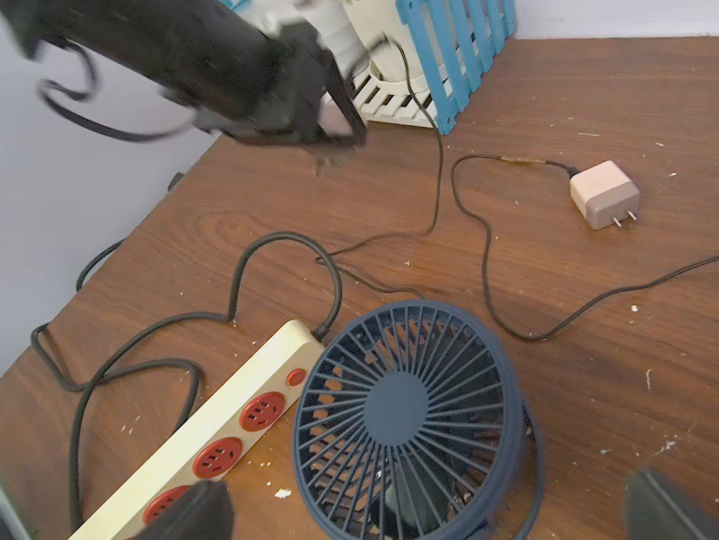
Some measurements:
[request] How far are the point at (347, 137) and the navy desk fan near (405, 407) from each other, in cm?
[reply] 21.3 cm
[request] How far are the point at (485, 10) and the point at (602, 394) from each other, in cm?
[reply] 45.7 cm
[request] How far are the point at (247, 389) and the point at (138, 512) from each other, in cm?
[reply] 10.6 cm
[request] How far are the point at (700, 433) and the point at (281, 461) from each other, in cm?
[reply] 29.9 cm
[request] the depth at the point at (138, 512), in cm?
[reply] 32.3 cm
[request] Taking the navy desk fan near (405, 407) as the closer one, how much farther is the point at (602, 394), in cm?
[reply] 4.8 cm
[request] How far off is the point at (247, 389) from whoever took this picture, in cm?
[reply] 33.6 cm
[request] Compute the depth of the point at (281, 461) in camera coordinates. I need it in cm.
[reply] 34.6 cm
